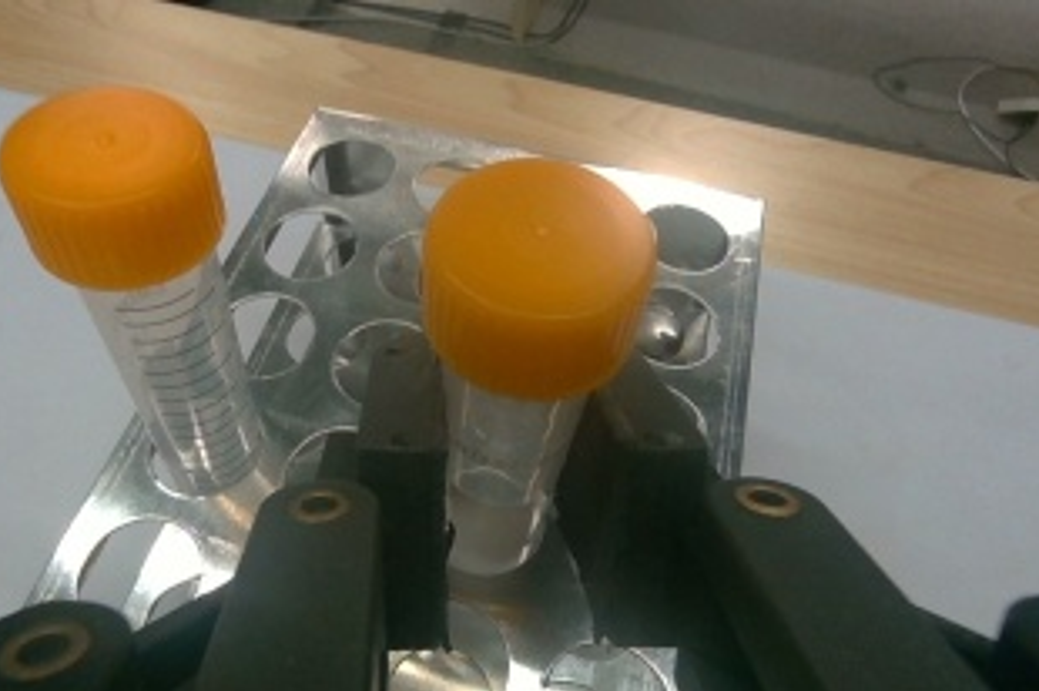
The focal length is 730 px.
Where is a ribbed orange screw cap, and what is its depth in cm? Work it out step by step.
Pixel: (105, 152)
Endpoints: (16, 212), (214, 163)
Span in pixels = √((214 - 16)² + (212 - 163)²) = 204 px
Real span ≈ 2.0 cm
Depth = focal length × real span / span in pixels = 730 × 2.0 / 204 = 7.2 cm
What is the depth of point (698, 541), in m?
0.075
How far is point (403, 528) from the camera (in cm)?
7.7
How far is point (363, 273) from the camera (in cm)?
14.2
